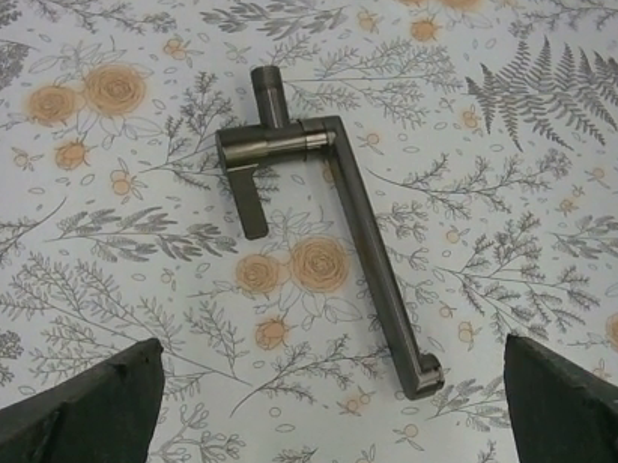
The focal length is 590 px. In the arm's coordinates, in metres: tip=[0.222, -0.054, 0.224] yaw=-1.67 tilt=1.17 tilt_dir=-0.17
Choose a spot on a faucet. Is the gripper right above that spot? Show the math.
Faucet: at (281, 139)
Where the gripper would land: (271, 415)
Error right in the picture: about -0.001 m
Error up in the picture: about 0.171 m
Picture right, in the arm's axes = (cos(yaw), sin(yaw)) = (cos(-1.67), sin(-1.67)) = (-0.099, -0.995)
Picture up, in the arm's axes = (-sin(yaw), cos(yaw)) = (0.995, -0.099)
Move = error right * picture right + error up * picture up = -0.001 * (-0.099, -0.995) + 0.171 * (0.995, -0.099) = (0.170, -0.016) m
New position = tip + move = (0.222, -0.054) + (0.170, -0.016) = (0.392, -0.070) m
Distance to move = sqrt(0.170^2 + (-0.016)^2) = 0.171 m
Lined up (within 0.02 m)? 0.171 >= 0.02, so no
